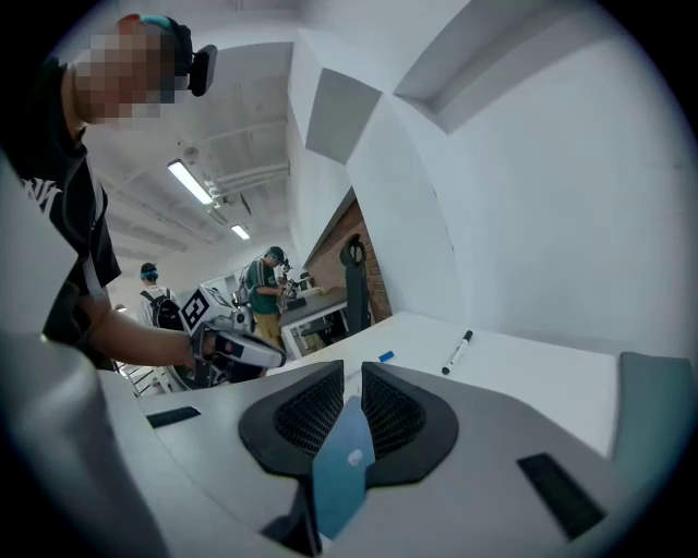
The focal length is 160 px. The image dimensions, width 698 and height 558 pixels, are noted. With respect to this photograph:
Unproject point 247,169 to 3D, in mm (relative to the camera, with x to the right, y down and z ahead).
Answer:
(-1647, -1748, 2041)

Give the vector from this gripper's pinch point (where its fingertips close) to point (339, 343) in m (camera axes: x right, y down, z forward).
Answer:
(-0.035, 0.171, 0.451)

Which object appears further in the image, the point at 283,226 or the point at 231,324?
the point at 283,226

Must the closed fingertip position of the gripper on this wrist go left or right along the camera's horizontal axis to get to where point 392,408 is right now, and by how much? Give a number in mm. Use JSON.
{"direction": "right", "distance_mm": 28}

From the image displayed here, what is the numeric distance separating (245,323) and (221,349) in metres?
0.076

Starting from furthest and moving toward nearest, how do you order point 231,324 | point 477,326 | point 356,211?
point 356,211 > point 477,326 > point 231,324

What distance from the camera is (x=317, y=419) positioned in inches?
2.85

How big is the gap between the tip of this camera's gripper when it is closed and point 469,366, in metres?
0.304

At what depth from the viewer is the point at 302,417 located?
0.203ft

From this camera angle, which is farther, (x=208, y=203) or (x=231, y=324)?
(x=208, y=203)

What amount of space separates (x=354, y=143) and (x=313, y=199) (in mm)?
1066

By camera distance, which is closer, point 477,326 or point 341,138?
point 477,326

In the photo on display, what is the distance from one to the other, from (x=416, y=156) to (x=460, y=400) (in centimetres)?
48.1

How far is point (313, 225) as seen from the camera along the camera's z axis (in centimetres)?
183.0

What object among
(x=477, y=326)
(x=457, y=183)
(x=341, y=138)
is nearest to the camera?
(x=457, y=183)

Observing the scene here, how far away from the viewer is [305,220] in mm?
2122

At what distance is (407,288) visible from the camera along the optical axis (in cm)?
58.3

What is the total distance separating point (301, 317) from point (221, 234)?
14.705 ft

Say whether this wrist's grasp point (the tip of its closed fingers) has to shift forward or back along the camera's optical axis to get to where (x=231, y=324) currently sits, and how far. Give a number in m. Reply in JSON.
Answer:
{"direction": "forward", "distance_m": 0.139}

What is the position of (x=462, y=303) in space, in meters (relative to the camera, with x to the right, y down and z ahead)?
(0.286, 0.060, 0.376)

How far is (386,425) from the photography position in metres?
0.073

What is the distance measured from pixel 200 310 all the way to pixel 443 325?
0.570 metres

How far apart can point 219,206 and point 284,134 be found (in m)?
1.537

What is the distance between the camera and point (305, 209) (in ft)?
6.242

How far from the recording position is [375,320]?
1.480 m

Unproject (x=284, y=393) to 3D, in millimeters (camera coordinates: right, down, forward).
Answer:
(-29, 49, 60)

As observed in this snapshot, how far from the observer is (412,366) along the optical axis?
330mm
